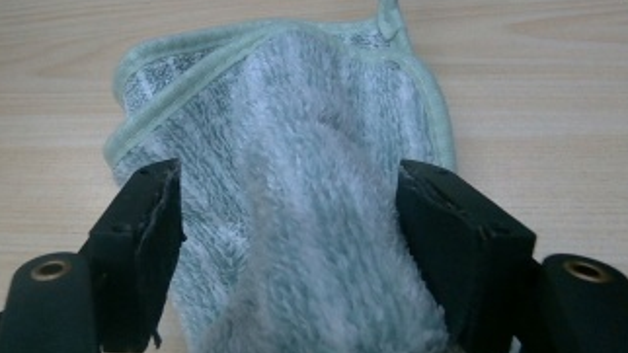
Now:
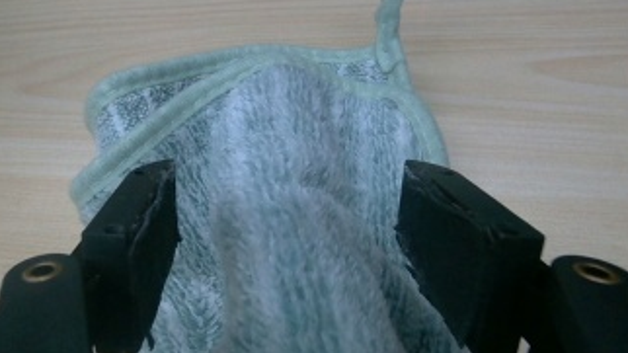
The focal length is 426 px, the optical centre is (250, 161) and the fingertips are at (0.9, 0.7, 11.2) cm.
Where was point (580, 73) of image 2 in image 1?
[552, 31]
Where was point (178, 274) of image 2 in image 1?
[207, 221]
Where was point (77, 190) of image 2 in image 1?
[111, 147]
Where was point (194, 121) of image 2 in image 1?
[215, 85]
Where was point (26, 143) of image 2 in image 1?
[47, 119]
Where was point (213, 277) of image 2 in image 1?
[240, 224]
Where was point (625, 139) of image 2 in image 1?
[592, 84]
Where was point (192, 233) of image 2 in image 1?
[218, 184]
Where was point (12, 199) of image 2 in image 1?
[37, 168]
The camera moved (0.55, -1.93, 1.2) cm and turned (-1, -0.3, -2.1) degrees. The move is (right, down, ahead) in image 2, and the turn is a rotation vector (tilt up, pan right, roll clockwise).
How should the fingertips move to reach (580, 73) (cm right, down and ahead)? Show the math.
In image 1: (552, 31)
Lens distortion: small
Without the rotation = (552, 31) rotated by (1, 0.3, 2.1) degrees = (562, 34)
Shift in y = 34 − 73 = -39 px
Pixels from centre = 34 − 161 = -127 px
Depth = (focal length × move down − pixels from centre × move ahead) ÷ shift = (426 × (-1.93) − (-127) × 1.2) ÷ (-39) = (-822.18 − (-152.4)) ÷ (-39) = -669.78 ÷ (-39) = 17.2 cm
Right of the camera ≈ 13.5 cm
Down from the camera ≈ -3.6 cm
Offset = (right, down, depth) − fingertips = (13.5, -3.6, 17.2) − (0.9, 0.7, 11.2) = (12.6, -4.3, 6.0) cm
Would the fingertips close on that exact spot? no
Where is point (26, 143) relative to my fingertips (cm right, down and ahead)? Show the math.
In image 1: (47, 119)
Lens distortion: small
Without the rotation = (47, 119) rotated by (1, 0.3, 2.1) degrees = (51, 104)
Shift in y = 104 − 143 = -39 px
Pixels from centre = 104 − 161 = -57 px
Depth = (focal length × move down − pixels from centre × move ahead) ÷ shift = (426 × (-1.93) − (-57) × 1.2) ÷ (-39) = (-822.18 − (-68.4)) ÷ (-39) = -753.78 ÷ (-39) = 19.3 cm
Right of the camera = (x − centre x) × depth ÷ focal length = (26 − 250) × 19.3 ÷ 426 = -10.1 cm
Down from the camera = (y − centre y) × depth ÷ focal length = (143 − 161) × 19.3 ÷ 426 = -0.8 cm
Offset = (right, down, depth) − fingertips = (-10.1, -0.8, 19.3) − (0.9, 0.7, 11.2) = (-11.0, -1.5, 8.1) cm
Would the fingertips close on that exact spot? no
